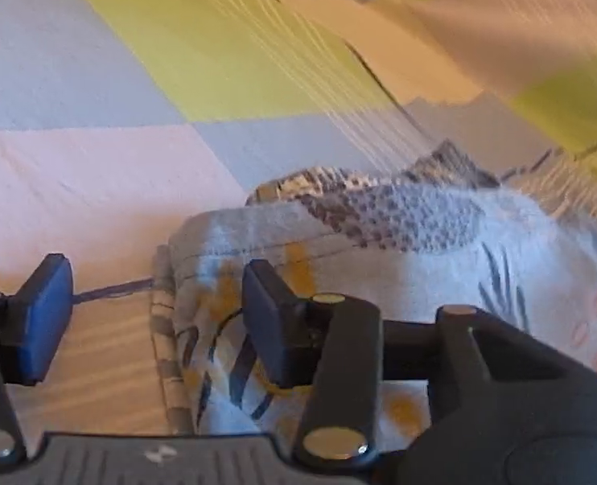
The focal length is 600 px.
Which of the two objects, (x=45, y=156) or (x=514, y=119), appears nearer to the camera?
(x=45, y=156)

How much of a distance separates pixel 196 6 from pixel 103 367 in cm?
24.9

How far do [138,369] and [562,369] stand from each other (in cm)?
10.8

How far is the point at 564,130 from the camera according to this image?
465mm

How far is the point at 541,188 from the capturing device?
381 millimetres

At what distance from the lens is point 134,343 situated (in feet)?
0.52

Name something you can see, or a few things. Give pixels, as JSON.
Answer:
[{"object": "light blue garment", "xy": [413, 257]}]

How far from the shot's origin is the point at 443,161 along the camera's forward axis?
27.4 centimetres

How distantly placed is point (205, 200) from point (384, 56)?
0.807 feet

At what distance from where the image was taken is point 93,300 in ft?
0.53

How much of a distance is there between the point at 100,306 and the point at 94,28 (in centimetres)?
16.0

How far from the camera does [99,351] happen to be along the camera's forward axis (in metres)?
0.15

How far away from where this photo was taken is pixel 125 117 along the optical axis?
22.5cm

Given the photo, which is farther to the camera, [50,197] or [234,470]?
[50,197]

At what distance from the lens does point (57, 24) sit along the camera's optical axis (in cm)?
24.6

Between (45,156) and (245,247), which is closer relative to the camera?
(245,247)

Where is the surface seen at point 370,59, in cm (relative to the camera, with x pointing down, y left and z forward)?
(-12.3, -5.2, 39.6)

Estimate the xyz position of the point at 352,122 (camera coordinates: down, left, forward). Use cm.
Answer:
(-6.4, -3.0, 32.0)
